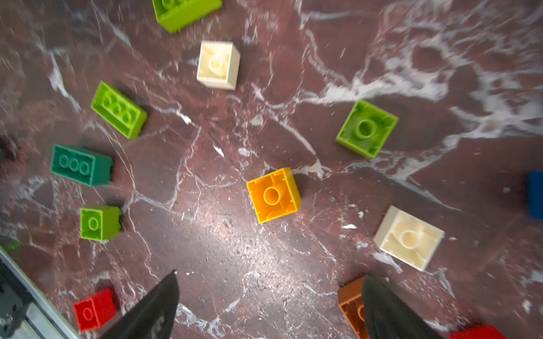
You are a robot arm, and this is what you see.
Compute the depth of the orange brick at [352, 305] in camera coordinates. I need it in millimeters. 164 millimeters
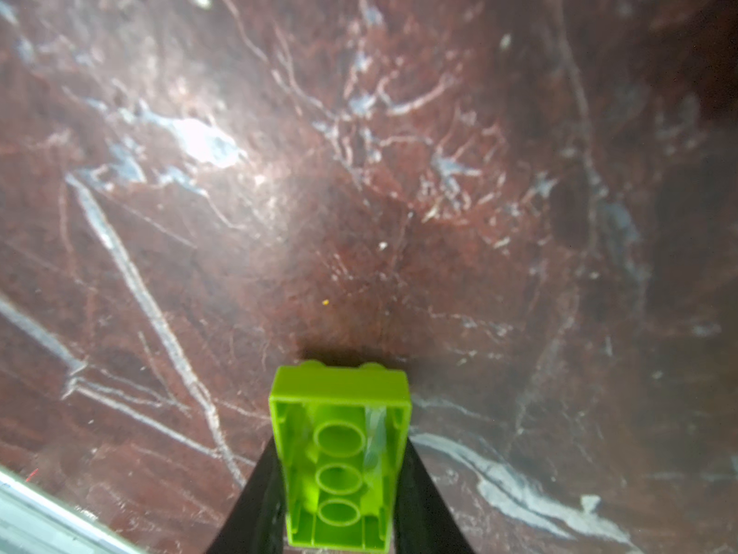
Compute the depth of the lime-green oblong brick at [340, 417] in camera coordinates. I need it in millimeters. 74 millimeters
